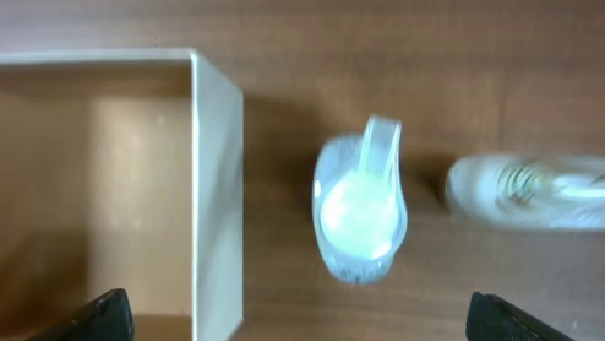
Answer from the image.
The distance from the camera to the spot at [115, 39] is 342 mm.
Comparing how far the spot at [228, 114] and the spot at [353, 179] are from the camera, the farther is the spot at [228, 114].
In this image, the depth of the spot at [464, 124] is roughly 308 mm.
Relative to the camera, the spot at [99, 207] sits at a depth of 337 mm.
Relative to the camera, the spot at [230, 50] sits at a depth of 330 mm.
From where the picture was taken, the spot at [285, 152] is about 322 mm away.
